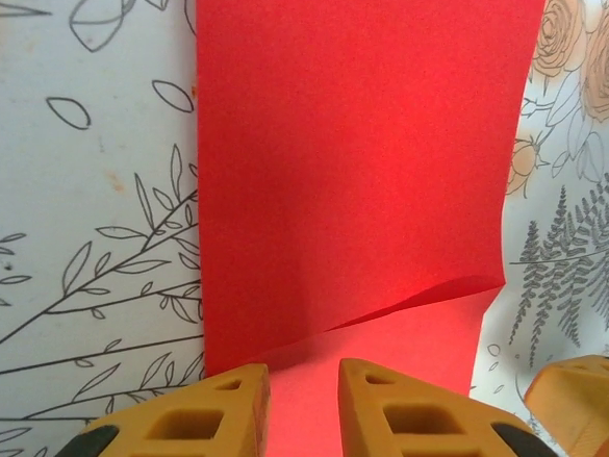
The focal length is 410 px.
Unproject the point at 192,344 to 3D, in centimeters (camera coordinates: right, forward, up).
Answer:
(-2.2, 8.1, -2.3)

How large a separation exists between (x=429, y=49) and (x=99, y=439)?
0.10 metres

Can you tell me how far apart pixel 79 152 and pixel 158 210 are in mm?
15

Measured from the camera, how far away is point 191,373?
0.08 m

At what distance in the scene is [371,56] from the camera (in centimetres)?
8.5

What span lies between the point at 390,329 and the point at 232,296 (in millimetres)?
51

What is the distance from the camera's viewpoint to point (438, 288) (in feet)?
0.39

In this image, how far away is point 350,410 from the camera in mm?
76

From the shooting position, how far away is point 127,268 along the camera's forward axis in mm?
70

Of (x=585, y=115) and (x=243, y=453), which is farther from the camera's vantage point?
(x=585, y=115)

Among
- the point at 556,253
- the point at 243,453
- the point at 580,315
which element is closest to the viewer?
the point at 243,453

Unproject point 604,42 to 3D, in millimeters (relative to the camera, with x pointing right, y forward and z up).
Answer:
(97, 134, 61)

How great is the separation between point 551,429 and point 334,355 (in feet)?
0.28

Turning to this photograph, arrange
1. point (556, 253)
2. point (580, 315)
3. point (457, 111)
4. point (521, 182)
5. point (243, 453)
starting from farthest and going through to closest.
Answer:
point (580, 315) > point (556, 253) > point (521, 182) > point (457, 111) > point (243, 453)

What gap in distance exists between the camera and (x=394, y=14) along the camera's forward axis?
0.279 ft

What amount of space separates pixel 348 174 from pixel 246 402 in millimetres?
51

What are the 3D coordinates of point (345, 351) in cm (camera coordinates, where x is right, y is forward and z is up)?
(1.0, 10.6, -3.2)

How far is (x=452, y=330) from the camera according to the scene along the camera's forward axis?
13.0 centimetres

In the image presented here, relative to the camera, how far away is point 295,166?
0.08 m

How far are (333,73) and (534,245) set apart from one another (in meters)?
0.11

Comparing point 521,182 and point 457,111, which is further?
point 521,182

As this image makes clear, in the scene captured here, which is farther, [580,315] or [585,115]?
[580,315]

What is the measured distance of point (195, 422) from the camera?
2.81 inches
